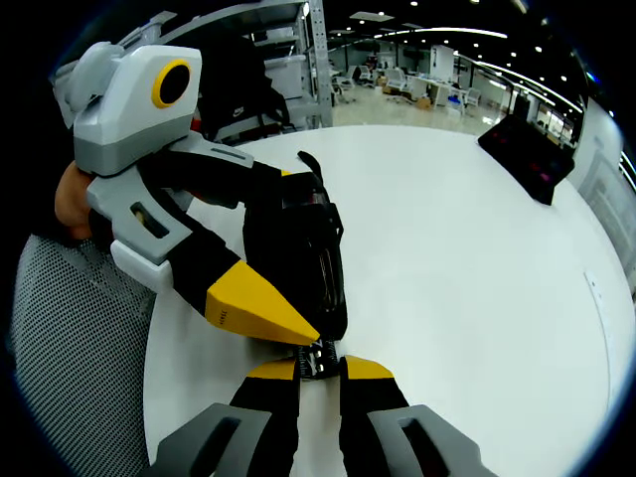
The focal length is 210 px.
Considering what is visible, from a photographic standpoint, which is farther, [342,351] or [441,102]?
[441,102]

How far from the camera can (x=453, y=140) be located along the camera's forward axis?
0.332 meters

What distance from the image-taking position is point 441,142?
31.9cm

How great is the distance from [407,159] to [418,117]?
3098 millimetres

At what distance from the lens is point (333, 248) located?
0.328ft

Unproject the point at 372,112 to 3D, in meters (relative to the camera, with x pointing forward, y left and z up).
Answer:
(2.495, -0.747, 2.027)

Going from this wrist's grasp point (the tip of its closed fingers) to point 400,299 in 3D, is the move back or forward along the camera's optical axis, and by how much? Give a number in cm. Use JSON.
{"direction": "forward", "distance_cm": 2.1}

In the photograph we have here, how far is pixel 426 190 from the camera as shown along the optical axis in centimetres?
22.4

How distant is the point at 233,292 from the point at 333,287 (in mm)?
50

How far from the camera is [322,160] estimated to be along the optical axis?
0.928ft

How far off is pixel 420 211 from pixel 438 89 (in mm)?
4239

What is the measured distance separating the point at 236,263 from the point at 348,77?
4827 mm

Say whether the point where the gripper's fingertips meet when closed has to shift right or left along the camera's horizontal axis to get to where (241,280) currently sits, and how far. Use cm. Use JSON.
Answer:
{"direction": "left", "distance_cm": 3.6}

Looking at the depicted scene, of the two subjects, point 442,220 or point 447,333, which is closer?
point 447,333

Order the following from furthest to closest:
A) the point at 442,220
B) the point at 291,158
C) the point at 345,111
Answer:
the point at 345,111
the point at 291,158
the point at 442,220

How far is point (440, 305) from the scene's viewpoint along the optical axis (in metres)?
0.139

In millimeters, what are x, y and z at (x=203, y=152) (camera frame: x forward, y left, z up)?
(122, 84, 72)

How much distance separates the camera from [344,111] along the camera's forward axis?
2564 mm

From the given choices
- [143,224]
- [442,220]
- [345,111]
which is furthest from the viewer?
[345,111]

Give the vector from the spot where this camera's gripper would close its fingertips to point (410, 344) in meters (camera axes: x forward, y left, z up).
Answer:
(0.000, -0.058, -0.001)

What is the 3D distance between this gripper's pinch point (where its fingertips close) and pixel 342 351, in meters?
0.012

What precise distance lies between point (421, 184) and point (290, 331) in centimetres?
23.4

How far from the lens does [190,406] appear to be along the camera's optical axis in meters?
0.102

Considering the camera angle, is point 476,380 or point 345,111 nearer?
point 476,380

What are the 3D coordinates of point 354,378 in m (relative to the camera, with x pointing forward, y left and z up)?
(0.080, -0.015, -0.055)

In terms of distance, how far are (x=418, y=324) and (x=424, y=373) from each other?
36mm

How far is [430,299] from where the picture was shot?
14.4 cm
